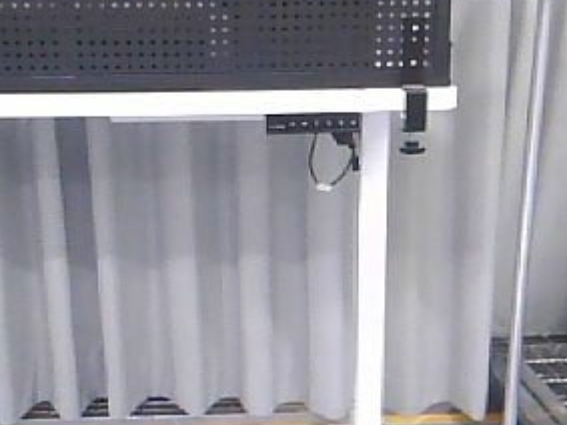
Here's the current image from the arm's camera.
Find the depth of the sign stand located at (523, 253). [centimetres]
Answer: About 169.2 centimetres.
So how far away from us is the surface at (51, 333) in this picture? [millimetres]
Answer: About 2133 millimetres.
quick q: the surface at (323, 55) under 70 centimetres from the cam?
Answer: No.
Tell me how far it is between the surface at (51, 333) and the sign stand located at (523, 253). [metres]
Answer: About 1.030 metres.
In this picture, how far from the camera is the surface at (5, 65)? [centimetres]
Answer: About 130.7 centimetres.
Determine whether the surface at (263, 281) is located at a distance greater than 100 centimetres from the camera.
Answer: Yes.
